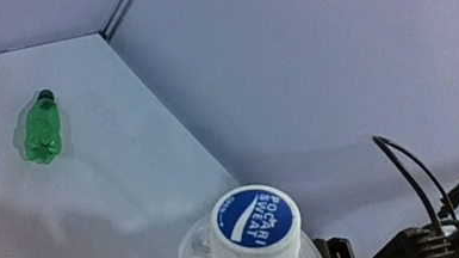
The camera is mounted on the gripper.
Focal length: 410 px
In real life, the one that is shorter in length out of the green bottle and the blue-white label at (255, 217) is the blue-white label.
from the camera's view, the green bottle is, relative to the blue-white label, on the left.
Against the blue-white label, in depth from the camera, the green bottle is farther.
